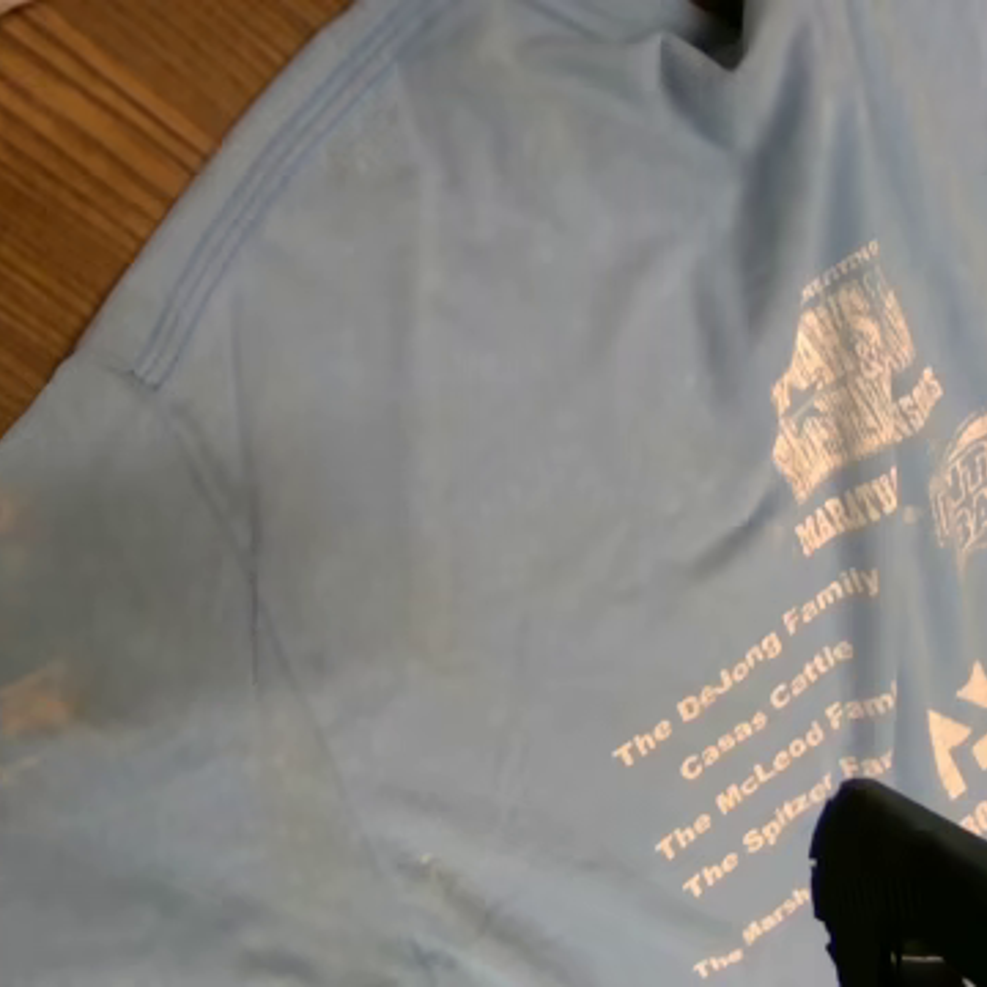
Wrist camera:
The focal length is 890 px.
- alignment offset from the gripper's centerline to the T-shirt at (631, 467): Right 2.9in and down 1.7in
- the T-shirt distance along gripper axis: 7.3in
